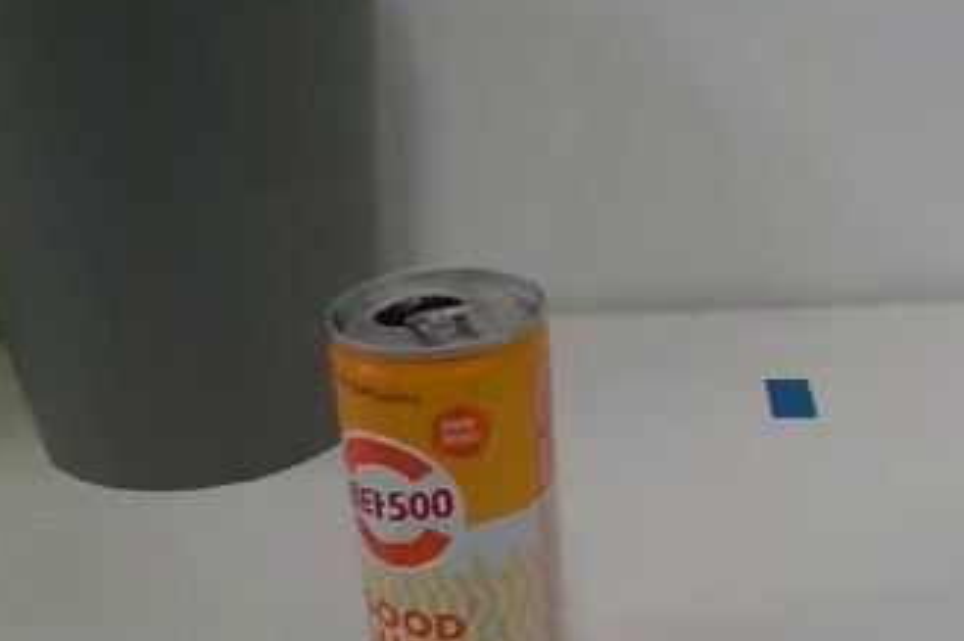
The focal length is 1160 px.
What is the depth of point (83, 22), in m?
0.377
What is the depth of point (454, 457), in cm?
25.8
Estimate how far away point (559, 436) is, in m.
0.489
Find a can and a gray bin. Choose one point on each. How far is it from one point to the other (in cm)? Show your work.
Can: at (442, 407), depth ≈ 25.3 cm
Gray bin: at (160, 166), depth ≈ 40.7 cm
Difference across the image ≈ 13.0 cm
Depth difference = 40.7 - 25.3 = 15.4 cm
Straight-line distance = sqrt(difference across the image^2 + depth difference^2) = sqrt(13.0^2 + 15.4^2) = 20.2 cm
